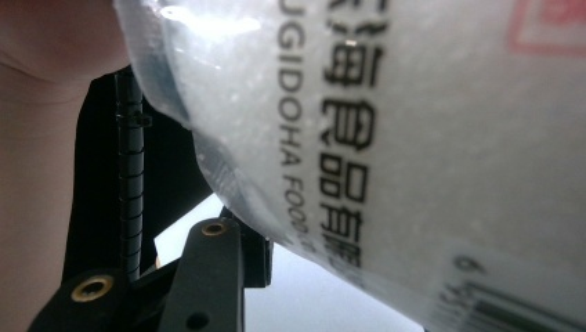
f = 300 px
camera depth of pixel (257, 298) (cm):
26.6
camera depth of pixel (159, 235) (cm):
39.8
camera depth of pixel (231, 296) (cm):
6.8
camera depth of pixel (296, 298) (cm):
25.0
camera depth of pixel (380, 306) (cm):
21.6
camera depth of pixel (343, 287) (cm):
23.9
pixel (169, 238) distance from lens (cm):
38.2
